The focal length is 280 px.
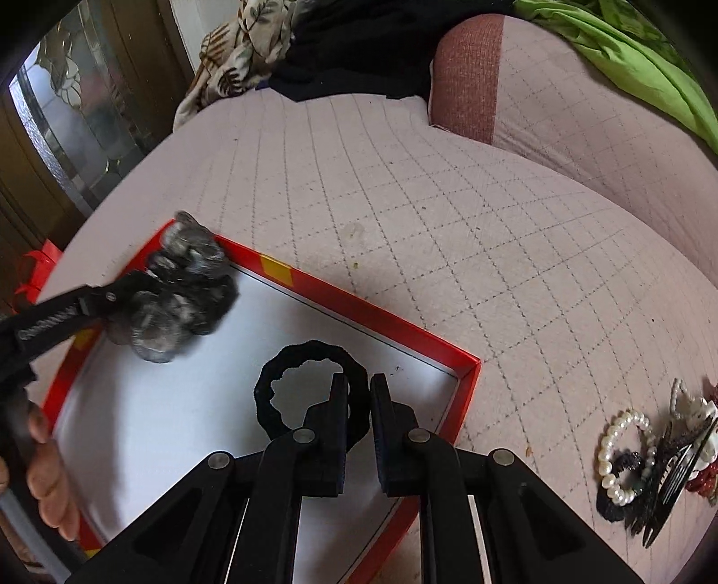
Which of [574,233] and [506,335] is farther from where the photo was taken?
[574,233]

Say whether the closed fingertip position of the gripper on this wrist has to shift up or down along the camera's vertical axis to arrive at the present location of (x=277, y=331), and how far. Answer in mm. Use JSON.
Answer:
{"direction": "up", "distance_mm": 24}

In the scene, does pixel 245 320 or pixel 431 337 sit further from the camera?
pixel 245 320

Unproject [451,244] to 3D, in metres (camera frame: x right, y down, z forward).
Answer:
(0.070, -0.048, 0.188)

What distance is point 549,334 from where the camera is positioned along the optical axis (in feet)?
0.478

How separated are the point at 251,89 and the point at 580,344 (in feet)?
2.263

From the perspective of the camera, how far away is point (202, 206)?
0.244m

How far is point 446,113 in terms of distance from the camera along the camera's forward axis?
0.299 m

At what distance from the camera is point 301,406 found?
0.456 ft

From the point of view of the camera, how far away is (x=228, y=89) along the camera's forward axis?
397 millimetres

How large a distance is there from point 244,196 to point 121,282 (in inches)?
6.03

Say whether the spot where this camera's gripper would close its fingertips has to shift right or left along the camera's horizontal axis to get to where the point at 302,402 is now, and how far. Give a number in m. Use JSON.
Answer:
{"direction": "left", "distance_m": 0.029}

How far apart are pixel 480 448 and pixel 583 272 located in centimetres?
16.3

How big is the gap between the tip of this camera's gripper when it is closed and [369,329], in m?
0.036

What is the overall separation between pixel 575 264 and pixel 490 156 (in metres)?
0.166

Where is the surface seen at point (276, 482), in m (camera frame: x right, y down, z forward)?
(-0.019, 0.042, 0.056)

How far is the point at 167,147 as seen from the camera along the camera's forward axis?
38.2 centimetres

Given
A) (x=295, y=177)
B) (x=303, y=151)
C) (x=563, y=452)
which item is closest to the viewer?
(x=563, y=452)

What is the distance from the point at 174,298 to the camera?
135 millimetres

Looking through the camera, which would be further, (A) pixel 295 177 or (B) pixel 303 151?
(B) pixel 303 151

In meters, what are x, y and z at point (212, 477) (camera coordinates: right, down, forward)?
(-0.037, 0.044, 0.056)

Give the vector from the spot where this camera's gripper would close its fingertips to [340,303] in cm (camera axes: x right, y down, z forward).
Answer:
(-0.9, -4.1, 2.1)

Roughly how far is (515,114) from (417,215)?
0.775 feet

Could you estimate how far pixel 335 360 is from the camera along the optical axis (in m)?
0.140

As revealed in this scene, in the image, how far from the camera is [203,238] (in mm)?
147

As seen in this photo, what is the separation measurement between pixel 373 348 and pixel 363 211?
11.8cm

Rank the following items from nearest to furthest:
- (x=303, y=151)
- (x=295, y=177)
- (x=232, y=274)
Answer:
(x=232, y=274), (x=295, y=177), (x=303, y=151)
